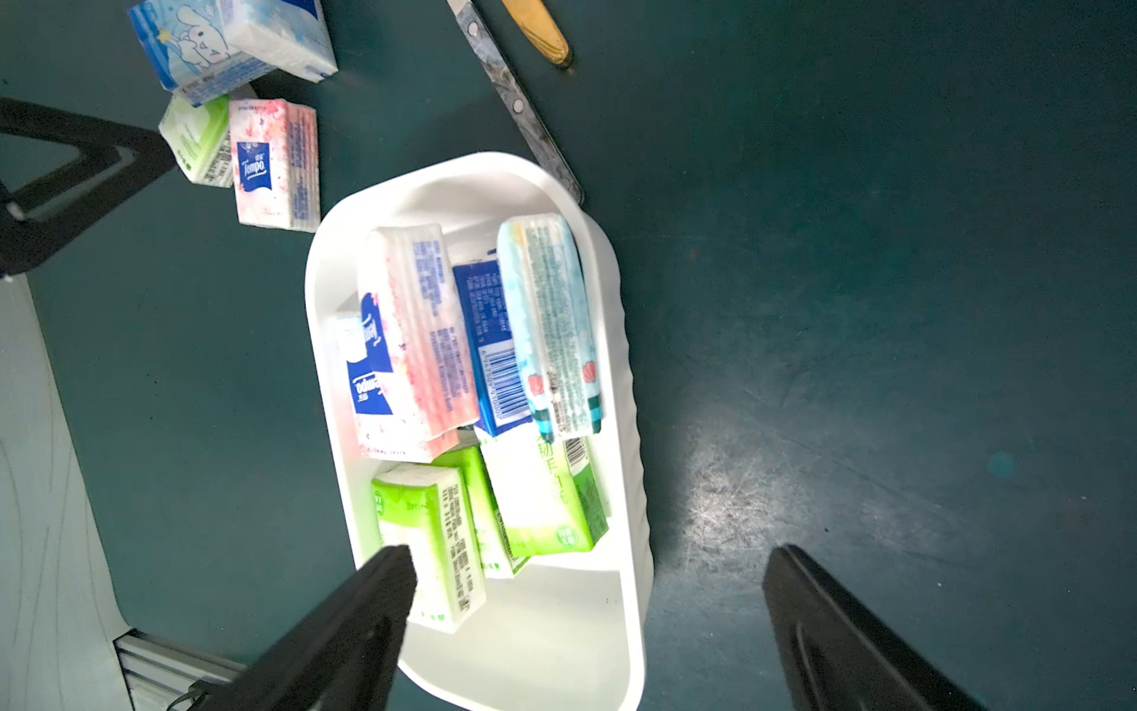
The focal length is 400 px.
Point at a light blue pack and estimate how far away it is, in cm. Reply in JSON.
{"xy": [542, 279], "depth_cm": 13.8}
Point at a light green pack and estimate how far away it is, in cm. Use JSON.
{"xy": [542, 480], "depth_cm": 20.5}
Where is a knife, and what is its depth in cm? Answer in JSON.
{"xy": [475, 31], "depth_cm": 21.2}
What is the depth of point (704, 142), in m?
0.190
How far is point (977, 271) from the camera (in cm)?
15.8
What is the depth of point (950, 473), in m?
0.170
